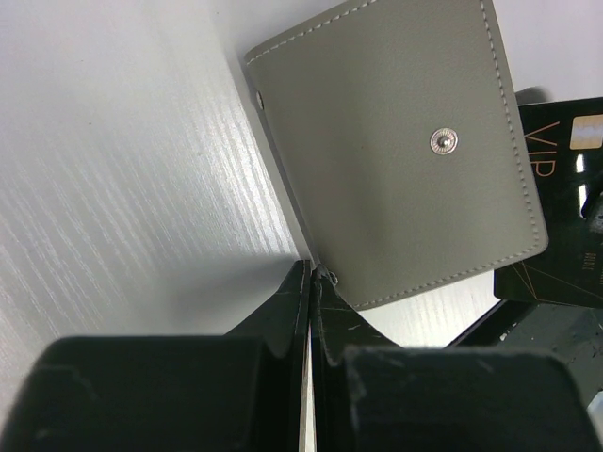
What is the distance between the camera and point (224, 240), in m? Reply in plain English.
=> The distance from the camera to point (224, 240) is 0.135 m.
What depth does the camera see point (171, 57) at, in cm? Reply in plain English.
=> Point (171, 57) is at a depth of 11.9 cm.
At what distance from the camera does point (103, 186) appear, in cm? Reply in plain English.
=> The distance between the lens and point (103, 186) is 11.3 cm.
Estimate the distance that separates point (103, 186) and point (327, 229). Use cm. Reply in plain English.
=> Point (103, 186) and point (327, 229) sit about 7.6 cm from each other.
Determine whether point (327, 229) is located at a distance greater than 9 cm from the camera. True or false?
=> True
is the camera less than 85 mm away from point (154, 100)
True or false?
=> False
